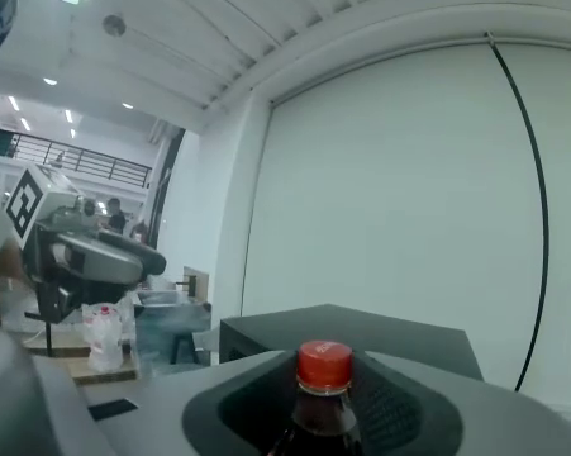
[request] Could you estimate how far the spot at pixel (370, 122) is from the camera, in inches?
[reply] 36.5 in
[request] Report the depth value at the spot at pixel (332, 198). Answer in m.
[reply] 0.997 m
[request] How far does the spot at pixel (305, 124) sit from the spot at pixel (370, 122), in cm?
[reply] 49.3 cm
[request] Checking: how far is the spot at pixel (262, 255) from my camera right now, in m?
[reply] 1.309 m
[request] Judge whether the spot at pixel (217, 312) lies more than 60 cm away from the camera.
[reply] yep
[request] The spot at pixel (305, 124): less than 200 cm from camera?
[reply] yep
